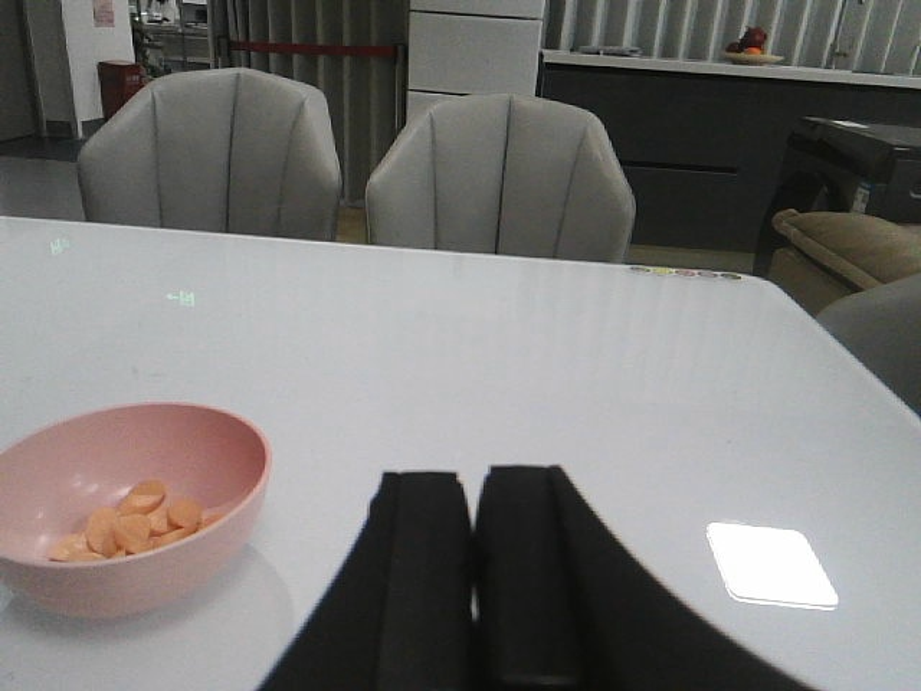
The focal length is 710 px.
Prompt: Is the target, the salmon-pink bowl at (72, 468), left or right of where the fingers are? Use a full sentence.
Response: In the photo, the salmon-pink bowl at (72, 468) is found to the left of the gripper.

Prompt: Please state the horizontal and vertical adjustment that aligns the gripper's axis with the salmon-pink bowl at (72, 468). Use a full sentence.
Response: The alignment correction needed for the salmon-pink bowl at (72, 468) in the end effector's frame is 8.0 inches to the left and 5.0 inches down.

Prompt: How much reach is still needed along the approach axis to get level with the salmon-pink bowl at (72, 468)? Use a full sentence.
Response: To be level with the salmon-pink bowl at (72, 468), the gripper must still advance 8.7 inches.

